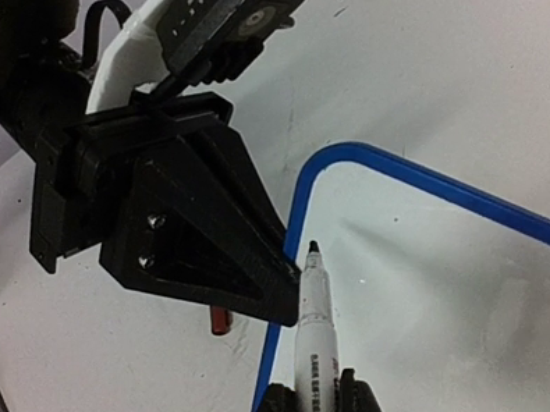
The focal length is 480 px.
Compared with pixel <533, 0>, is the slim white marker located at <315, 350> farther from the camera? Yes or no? No.
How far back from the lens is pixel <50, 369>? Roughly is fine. 34 centimetres.
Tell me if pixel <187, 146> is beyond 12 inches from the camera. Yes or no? No.
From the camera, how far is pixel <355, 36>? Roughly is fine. 49 centimetres.
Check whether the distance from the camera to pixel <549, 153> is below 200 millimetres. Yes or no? No.
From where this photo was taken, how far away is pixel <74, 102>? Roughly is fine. 18 centimetres.
